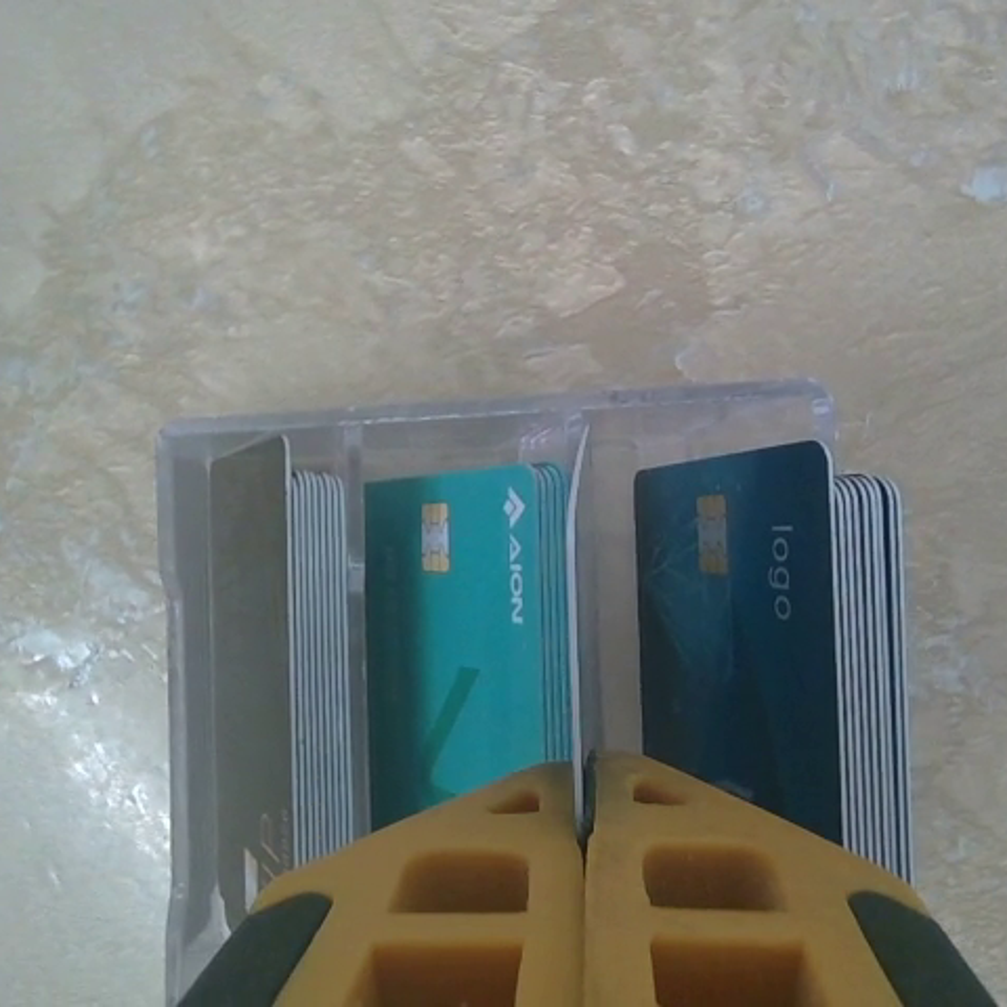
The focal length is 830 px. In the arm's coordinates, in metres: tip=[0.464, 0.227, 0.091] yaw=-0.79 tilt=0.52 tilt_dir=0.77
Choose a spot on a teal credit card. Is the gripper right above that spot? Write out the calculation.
Teal credit card: pixel (466, 571)
Spot straight below the gripper: (590, 682)
Offset right in the picture ≈ -0.018 m
Offset up in the picture ≈ 0.025 m
Picture right, in the arm's axes = (cos(yaw), sin(yaw)) = (cos(-0.79), sin(-0.79)) = (0.704, -0.710)
Picture up, in the arm's axes = (-sin(yaw), cos(yaw)) = (0.710, 0.704)
Move = offset right × picture right + offset up × picture up = -0.018 × (0.704, -0.710) + 0.025 × (0.710, 0.704) = (0.005, 0.030) m
New position = tip + move = (0.464, 0.227) + (0.005, 0.030) = (0.469, 0.257) m
Distance to move = √(0.005² + 0.030²) = 0.030 m
Lined up (within 0.02 m)? 0.030 ≥ 0.02, so no
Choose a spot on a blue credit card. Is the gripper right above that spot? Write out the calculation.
Blue credit card: pixel (737, 592)
Spot straight below the gripper: (590, 682)
Offset right in the picture ≈ 0.020 m
Offset up in the picture ≈ 0.023 m
Picture right, in the arm's axes = (cos(yaw), sin(yaw)) = (cos(-0.79), sin(-0.79)) = (0.704, -0.710)
Picture up, in the arm's axes = (-sin(yaw), cos(yaw)) = (0.710, 0.704)
Move = offset right × picture right + offset up × picture up = 0.020 × (0.704, -0.710) + 0.023 × (0.710, 0.704) = (0.030, 0.002) m
New position = tip + move = (0.464, 0.227) + (0.030, 0.002) = (0.494, 0.229) m
Distance to move = √(0.030² + 0.002²) = 0.030 m
Lined up (within 0.02 m)? 0.030 ≥ 0.02, so no
